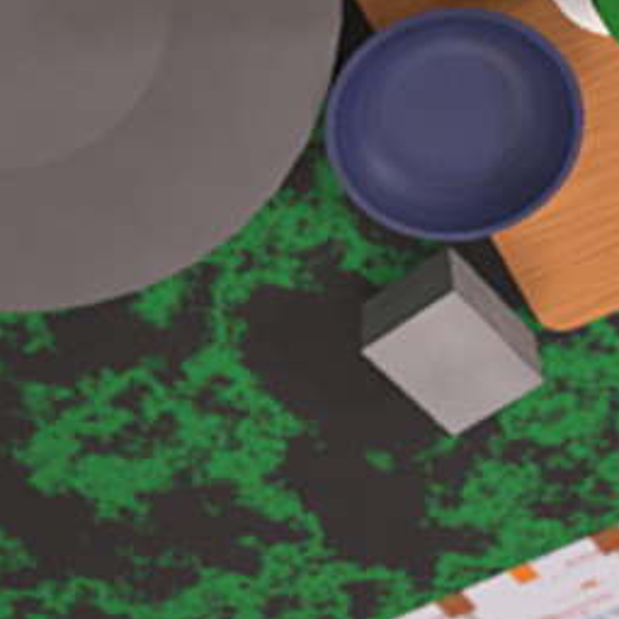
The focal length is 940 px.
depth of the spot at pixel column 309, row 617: 49 centimetres.
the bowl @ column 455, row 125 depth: 31 centimetres.
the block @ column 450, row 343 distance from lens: 34 centimetres.
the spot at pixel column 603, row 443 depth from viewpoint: 40 centimetres.
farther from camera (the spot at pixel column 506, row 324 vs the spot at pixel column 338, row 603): The spot at pixel column 338, row 603.
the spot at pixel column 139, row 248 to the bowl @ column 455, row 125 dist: 12 centimetres.
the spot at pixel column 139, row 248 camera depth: 34 centimetres.
